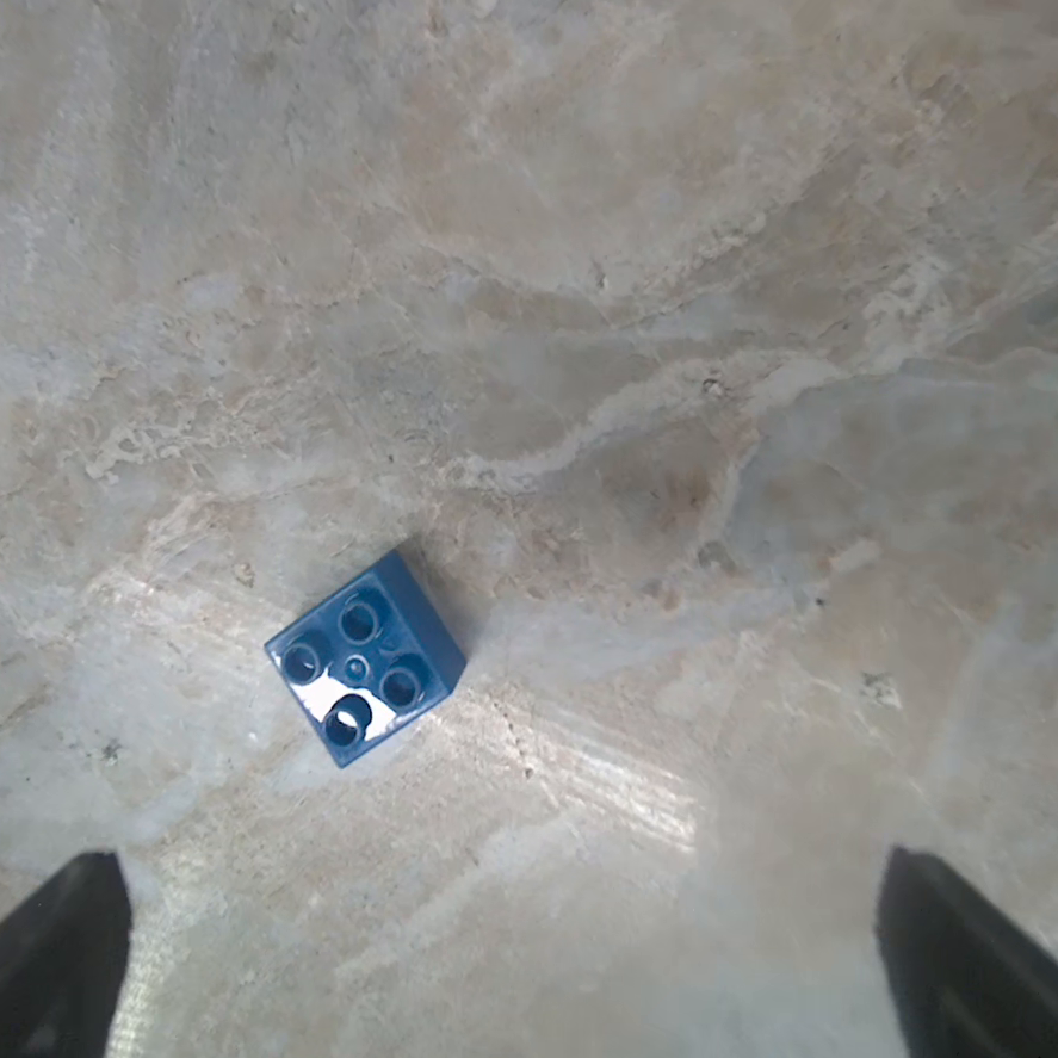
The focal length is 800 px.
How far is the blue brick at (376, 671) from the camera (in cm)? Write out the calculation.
Actual size ≈ 3.1 cm
Endpoints: (327, 598), (410, 722)
Size in pixels = √((410 - 327)² + (722 - 598)²) = 149 px
Distance = focal length · actual size / size in pixels = 800 · 3.1 / 149 = 16.6 cm
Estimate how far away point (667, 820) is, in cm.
19.0
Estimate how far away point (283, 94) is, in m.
0.191
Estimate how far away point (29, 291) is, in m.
0.204
